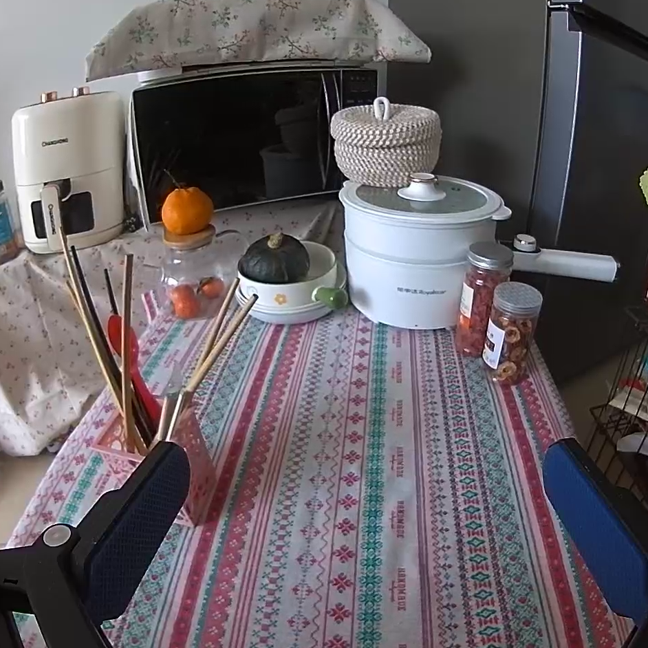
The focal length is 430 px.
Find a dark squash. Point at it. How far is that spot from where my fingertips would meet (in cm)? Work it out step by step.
Where the fingertips would meet: pixel (372, 439), depth ≈ 12.9 cm
Dark squash: pixel (276, 258), depth ≈ 57.9 cm
Ahead = object depth − fingertip depth = 57.9 − 12.9 = 45.0 cm
Right of the fingertips ≈ -13.1 cm
Down from the fingertips ≈ -12.5 cm
Total distance = √(ahead² + right² + down²) = √(45.0² + (-13.1)² + (-12.5)²) = 48.5 cm
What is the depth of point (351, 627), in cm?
26.1
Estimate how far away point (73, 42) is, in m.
0.613
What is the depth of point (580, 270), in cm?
57.9
